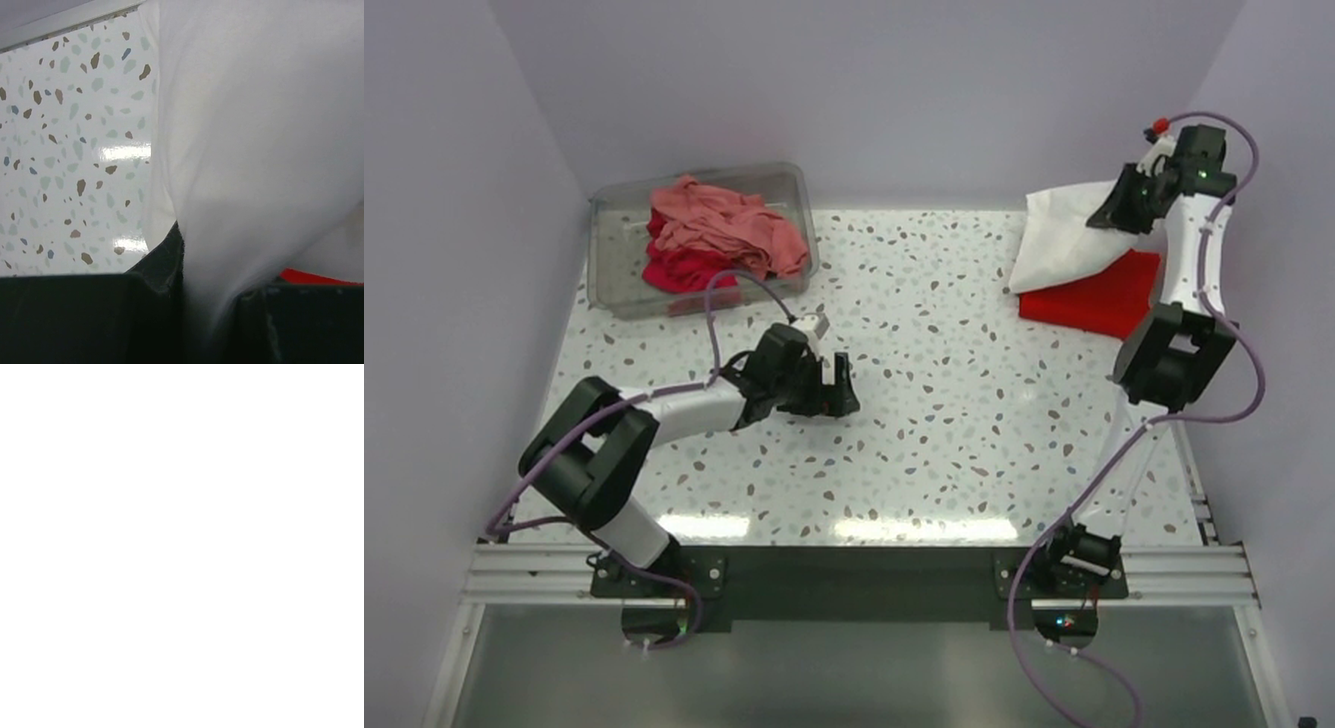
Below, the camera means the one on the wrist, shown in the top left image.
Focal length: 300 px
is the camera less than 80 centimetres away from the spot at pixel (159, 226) Yes.
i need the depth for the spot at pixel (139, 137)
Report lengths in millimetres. 362 millimetres.
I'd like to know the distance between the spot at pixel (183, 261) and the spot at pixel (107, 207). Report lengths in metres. 0.327 metres.
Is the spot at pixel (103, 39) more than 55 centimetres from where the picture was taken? No.
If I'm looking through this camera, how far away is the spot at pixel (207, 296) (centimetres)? 7.8 centimetres.
